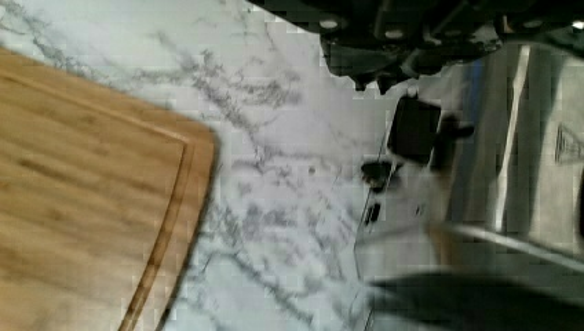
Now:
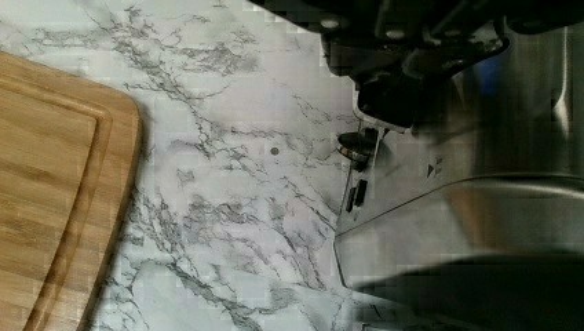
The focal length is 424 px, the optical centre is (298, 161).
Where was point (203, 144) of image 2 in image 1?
[257, 163]
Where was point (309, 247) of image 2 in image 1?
[335, 248]
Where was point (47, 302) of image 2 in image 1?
[148, 280]
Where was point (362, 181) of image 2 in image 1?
[377, 204]
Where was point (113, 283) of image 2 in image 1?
[191, 267]
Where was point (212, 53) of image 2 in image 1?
[267, 89]
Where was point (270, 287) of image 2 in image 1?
[304, 277]
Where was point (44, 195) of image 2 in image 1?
[146, 201]
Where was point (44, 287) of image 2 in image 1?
[146, 269]
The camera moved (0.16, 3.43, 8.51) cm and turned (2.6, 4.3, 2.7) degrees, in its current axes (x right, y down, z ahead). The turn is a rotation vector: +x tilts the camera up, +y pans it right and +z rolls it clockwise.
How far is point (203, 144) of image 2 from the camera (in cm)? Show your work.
Same point in image 1: (257, 163)
Lens distortion: small
Without the rotation = (257, 163) rotated by (-2.6, -4.3, -2.7) degrees = (225, 185)
Parallax in y = 185 − 144 = 41 px
Pixels from centre = 185 − 161 = 24 px
Depth = (focal length × move down − pixels from centre × move ahead) ÷ parallax = (424 × 3.43 − 24 × 8.51) ÷ 41 = (1454.32 − 204.24) ÷ 41 = 1250.08 ÷ 41 = 30.5 cm
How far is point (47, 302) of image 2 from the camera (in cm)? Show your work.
Same point in image 1: (148, 280)
Lens distortion: small
Without the rotation = (148, 280) rotated by (-2.6, -4.3, -2.7) degrees = (115, 313)
Parallax in x = 115 − 47 = 68 px
Pixels from centre = 115 − 298 = -183 px
Depth = (focal length × move right − pixels from centre × move ahead) ÷ parallax = (424 × 0.16 − (-183) × 8.51) ÷ 68 = (67.84 − (-1557.33)) ÷ 68 = 1625.17 ÷ 68 = 23.9 cm
